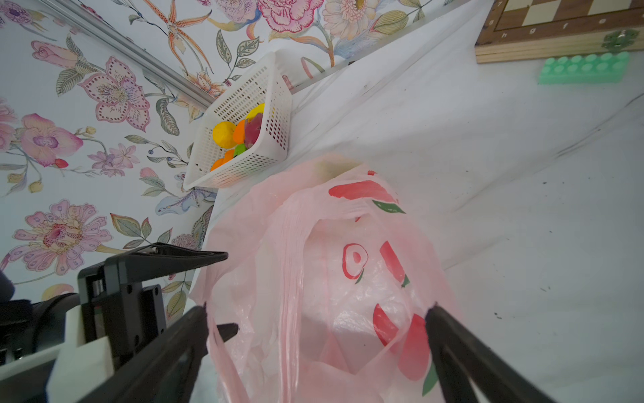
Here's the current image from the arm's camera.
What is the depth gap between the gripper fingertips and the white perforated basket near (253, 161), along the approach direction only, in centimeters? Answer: About 40.5 centimeters along the axis.
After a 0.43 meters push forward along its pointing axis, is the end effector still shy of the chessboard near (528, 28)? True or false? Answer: false
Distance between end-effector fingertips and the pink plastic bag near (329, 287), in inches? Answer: I'd put it at 10.4 inches.
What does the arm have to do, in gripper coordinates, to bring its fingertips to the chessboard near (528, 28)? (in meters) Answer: The fingertips will meet the chessboard near (528, 28) after a gripper-frame move of 0.244 meters right, 0.130 meters up and 0.249 meters forward.
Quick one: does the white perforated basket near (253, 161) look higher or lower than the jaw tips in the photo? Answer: The white perforated basket near (253, 161) is higher in the photo.
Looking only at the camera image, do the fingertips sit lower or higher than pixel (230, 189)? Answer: In the camera image, the fingertips appear lower than pixel (230, 189).
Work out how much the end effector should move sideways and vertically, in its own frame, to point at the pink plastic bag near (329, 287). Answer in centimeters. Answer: Move the gripper 2.1 centimeters right and 18.7 centimeters down.
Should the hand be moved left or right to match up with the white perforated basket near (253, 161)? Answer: The white perforated basket near (253, 161)? left.
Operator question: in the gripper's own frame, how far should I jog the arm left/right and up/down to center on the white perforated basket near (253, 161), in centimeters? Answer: You'd move 13.7 centimeters left and 7.3 centimeters down.
